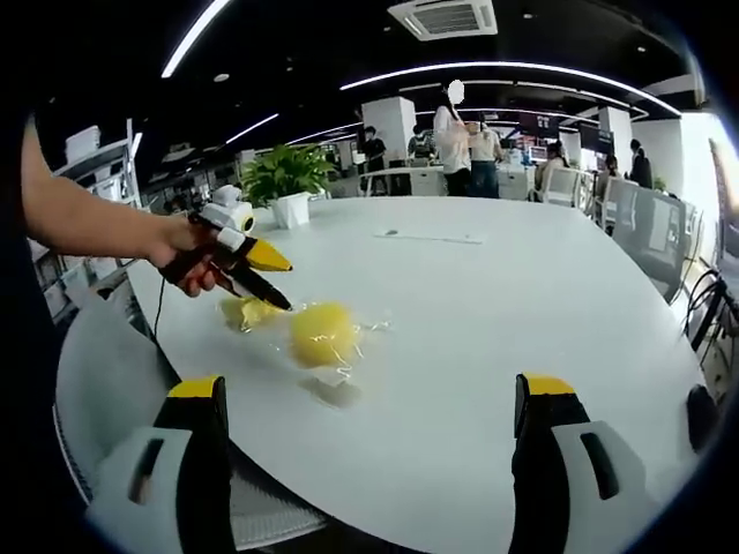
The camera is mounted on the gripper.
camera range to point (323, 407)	8.2 in
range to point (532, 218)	27.6 in
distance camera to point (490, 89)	139.1 in
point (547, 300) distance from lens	12.0 in
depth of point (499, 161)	90.3 in
